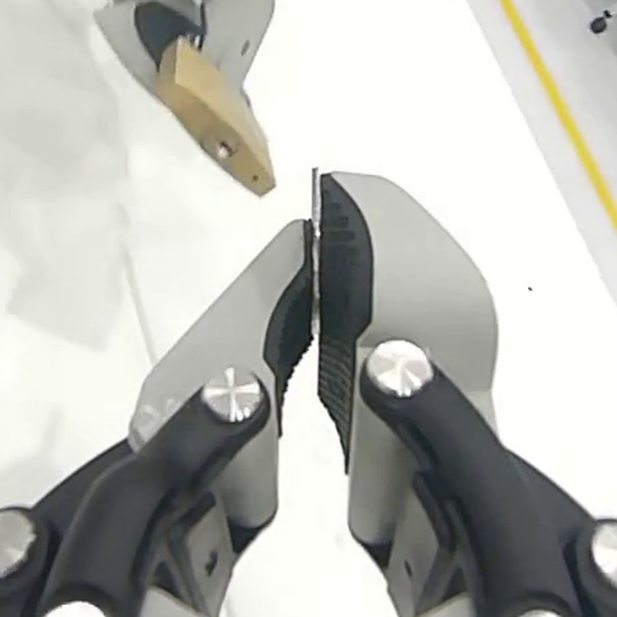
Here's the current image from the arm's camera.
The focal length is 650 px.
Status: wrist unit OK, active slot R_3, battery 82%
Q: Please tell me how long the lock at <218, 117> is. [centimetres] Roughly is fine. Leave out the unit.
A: 5
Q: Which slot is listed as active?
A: R_3
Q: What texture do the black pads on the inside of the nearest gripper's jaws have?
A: Ridged, with fine grooves
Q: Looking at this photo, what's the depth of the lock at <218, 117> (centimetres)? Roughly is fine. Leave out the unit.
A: 19
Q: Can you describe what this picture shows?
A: A robot gripper pinches a thin metal piece above a white surface, while another gripper at the top left holds a brass-coloured padlock.
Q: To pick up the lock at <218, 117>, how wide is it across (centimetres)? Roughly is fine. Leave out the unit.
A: 2
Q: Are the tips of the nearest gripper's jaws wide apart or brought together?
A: Brought together
